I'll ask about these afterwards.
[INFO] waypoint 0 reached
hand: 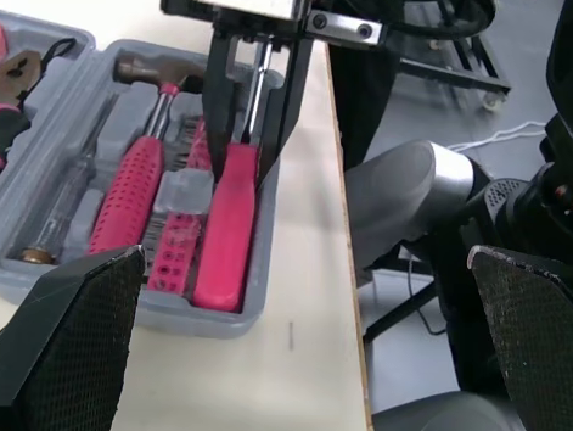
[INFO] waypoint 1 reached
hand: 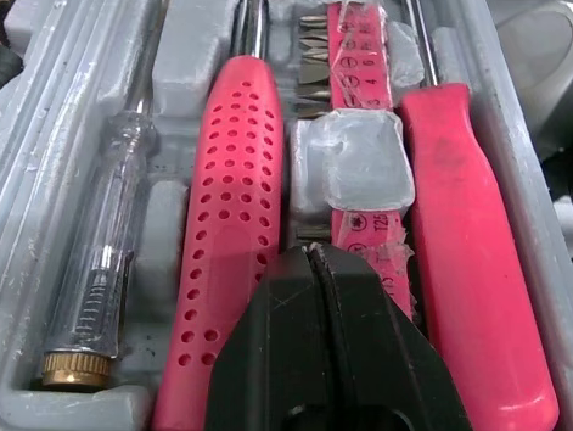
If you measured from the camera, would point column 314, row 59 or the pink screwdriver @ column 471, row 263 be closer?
pink screwdriver @ column 471, row 263
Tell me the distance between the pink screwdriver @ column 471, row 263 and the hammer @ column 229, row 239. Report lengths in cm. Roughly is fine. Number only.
5
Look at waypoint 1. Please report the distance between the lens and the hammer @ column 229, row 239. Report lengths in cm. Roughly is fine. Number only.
10
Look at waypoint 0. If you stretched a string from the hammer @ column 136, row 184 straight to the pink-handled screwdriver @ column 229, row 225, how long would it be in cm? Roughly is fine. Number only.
5
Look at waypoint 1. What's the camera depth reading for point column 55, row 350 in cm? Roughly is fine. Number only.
9
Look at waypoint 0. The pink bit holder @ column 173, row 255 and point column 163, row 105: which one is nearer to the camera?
pink bit holder @ column 173, row 255
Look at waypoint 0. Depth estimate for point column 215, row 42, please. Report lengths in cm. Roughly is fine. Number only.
22
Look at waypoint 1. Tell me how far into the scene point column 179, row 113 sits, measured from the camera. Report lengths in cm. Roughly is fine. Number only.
13
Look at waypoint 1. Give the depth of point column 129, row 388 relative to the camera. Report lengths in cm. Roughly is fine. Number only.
8
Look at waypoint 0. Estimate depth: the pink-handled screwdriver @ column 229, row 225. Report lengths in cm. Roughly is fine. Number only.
22
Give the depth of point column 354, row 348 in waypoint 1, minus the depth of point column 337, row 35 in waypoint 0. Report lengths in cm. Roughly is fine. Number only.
-14
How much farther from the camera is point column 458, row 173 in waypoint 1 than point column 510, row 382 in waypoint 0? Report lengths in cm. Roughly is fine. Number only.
2
